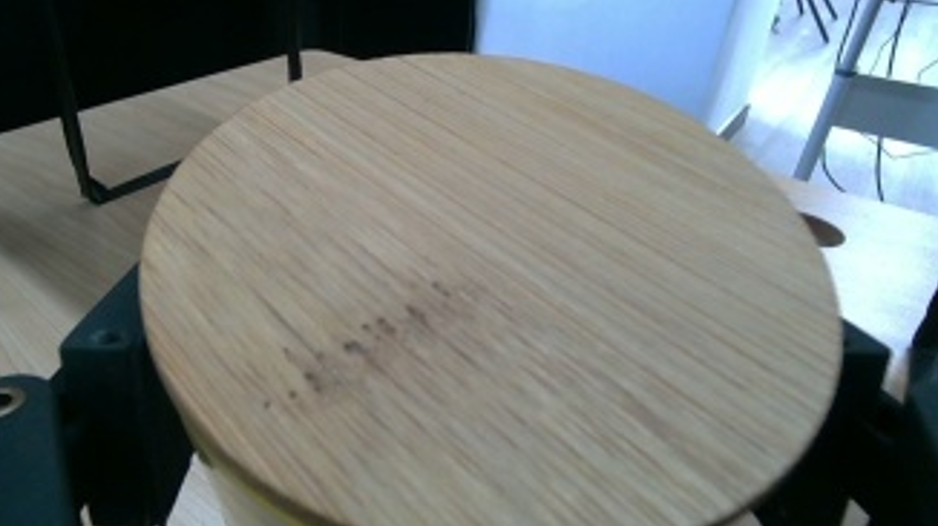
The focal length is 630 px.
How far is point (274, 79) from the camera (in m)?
0.662
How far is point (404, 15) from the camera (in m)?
1.620
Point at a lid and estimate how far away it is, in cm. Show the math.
Position in the image: (493, 303)
Opposite edges: (145, 314), (835, 314)
Size in pixels = 835 - 145 = 690 px
True size ≈ 7.5 cm
Distance from the camera = focal length × true size / size in pixels = 630 × 7.5 / 690 = 6.8 cm
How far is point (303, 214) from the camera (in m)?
0.080
